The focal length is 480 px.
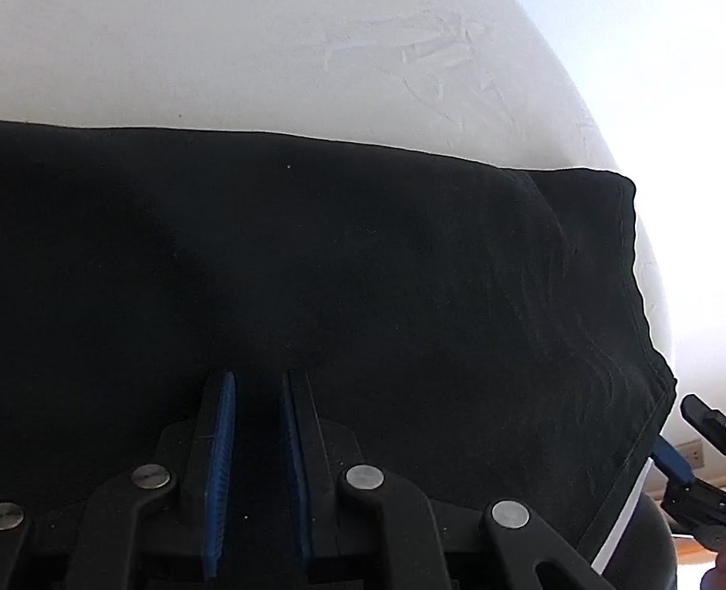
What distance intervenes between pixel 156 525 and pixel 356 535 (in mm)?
33

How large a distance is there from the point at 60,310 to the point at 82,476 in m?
0.041

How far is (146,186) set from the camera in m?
0.114

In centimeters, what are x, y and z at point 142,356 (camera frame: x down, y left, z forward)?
(1.6, 5.3, 10.7)

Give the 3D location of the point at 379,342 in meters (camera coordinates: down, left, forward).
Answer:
(0.015, -0.006, 0.150)

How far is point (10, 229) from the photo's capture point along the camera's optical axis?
92 millimetres

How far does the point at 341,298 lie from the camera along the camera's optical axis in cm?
14.7

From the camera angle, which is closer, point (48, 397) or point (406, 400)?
point (48, 397)

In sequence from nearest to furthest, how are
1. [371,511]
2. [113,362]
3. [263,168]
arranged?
[371,511] < [113,362] < [263,168]

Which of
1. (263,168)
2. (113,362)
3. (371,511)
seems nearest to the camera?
(371,511)

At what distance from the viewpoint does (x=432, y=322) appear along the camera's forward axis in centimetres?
16.6

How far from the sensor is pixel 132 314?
0.352 feet

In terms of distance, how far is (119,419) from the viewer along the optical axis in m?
0.100

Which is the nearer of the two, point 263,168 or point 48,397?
point 48,397

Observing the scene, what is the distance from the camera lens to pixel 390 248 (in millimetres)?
162

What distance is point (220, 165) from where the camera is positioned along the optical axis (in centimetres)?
13.3

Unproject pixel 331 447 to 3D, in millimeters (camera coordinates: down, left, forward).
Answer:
(30, 5, 91)

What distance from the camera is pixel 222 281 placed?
0.400 feet

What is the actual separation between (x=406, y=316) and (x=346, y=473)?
0.275ft

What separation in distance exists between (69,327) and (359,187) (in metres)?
0.103

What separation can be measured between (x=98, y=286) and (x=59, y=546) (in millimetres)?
67

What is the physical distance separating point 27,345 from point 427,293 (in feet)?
0.413

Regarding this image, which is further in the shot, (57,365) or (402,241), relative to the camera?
(402,241)
